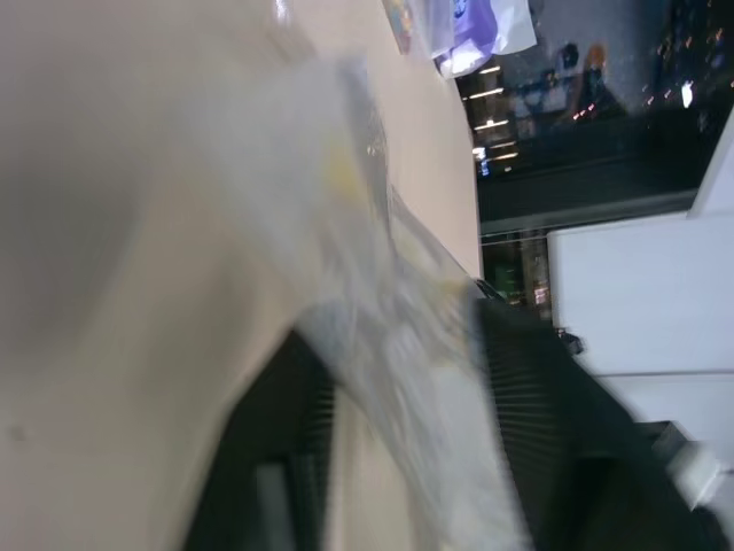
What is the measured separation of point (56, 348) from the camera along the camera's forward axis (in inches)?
3.76

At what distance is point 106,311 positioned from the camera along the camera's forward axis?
0.106 m

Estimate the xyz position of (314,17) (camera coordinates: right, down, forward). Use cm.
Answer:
(-2.5, -13.2, 23.1)

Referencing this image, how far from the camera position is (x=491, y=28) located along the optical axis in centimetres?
56.4

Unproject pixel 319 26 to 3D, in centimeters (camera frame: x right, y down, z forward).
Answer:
(-2.3, -12.9, 23.5)

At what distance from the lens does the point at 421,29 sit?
440 mm

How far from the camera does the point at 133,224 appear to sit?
115 mm

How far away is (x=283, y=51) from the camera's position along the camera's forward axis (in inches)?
7.89

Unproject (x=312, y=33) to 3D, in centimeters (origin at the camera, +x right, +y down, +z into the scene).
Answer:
(-2.6, -12.1, 22.6)

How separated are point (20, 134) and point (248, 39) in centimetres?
10.6

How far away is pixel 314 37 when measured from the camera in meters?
0.229

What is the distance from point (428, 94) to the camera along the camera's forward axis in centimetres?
51.5

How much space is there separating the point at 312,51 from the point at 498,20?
1.499 feet

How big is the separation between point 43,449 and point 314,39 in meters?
0.211

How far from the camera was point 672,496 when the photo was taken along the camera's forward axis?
0.061 meters
